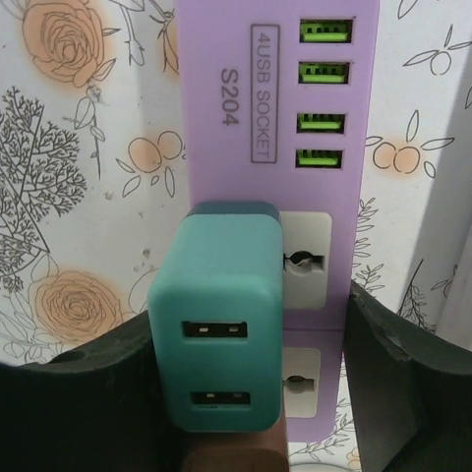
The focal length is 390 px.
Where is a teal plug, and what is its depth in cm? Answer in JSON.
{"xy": [216, 324], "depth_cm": 7.6}
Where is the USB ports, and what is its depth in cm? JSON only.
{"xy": [324, 74], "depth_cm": 9.6}
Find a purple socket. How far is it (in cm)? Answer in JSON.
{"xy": [273, 98], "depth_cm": 9.6}
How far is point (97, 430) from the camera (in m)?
0.06
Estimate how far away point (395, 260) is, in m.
0.15
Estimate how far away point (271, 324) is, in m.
0.07
